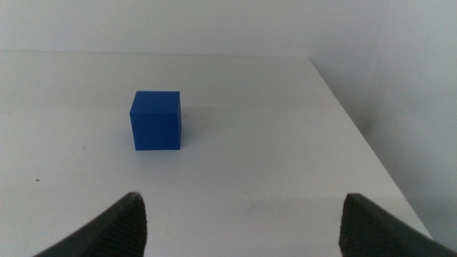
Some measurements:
By how much should the gripper move forward to bring its tips level with the blue cube?
A: 7 inches B: 5 inches C: 14 inches D: 10 inches
=> D
How far is the blue cube displaced sideways from the gripper fingers?
A: 4 inches left B: 4 inches right
=> A
